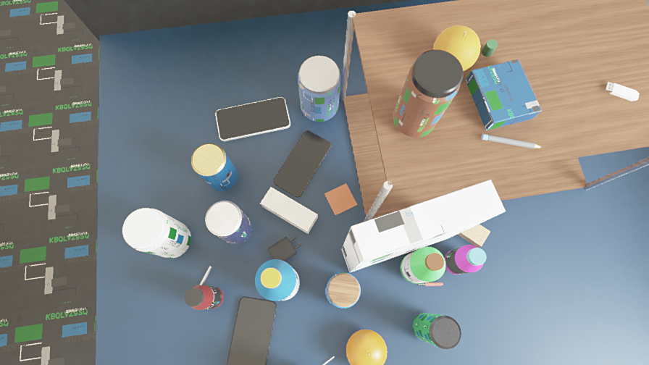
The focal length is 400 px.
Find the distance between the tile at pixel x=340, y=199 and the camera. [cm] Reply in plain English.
About 86.4 cm from the camera.
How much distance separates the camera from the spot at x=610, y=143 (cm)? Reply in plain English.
59.7 cm or so.
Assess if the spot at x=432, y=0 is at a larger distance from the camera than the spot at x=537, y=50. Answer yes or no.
yes
